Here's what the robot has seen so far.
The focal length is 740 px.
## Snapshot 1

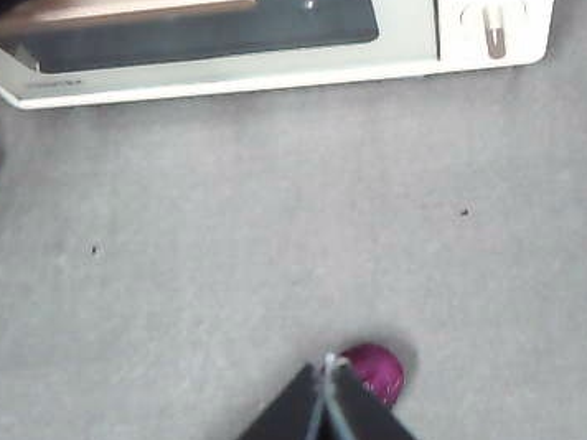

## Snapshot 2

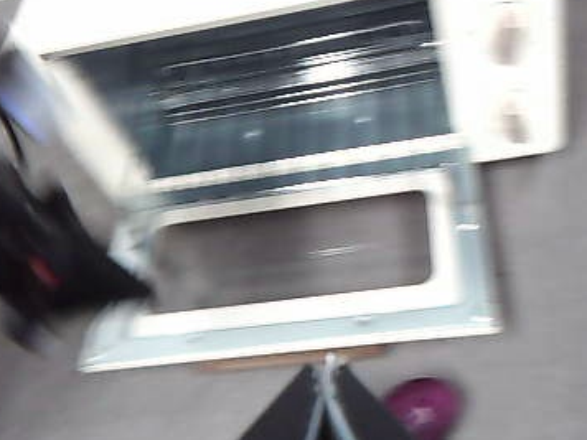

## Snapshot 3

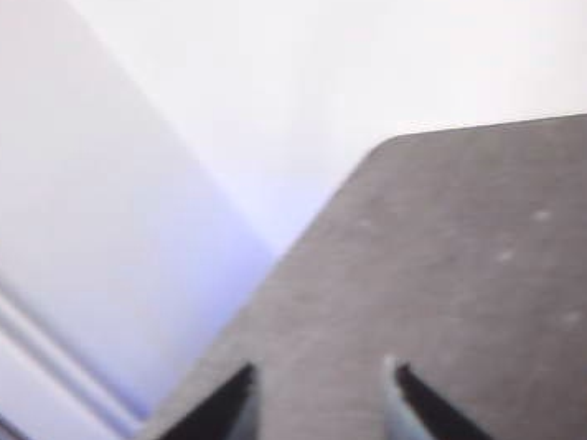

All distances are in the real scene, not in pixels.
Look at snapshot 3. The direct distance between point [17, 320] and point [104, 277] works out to 0.191 m.
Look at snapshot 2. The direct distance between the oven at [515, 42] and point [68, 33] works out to 0.287 m.
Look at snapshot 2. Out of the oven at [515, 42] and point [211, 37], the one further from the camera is point [211, 37].
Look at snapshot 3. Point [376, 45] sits 1.097 m from the camera.
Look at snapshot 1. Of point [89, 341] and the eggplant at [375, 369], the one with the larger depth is point [89, 341].
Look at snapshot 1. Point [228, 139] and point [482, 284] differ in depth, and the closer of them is point [482, 284].
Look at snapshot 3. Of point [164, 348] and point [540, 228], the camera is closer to point [540, 228].
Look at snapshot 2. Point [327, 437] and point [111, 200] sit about 0.597 m from each other.
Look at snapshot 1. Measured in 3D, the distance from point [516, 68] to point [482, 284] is 0.155 m.
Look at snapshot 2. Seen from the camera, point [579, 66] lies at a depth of 0.633 m.
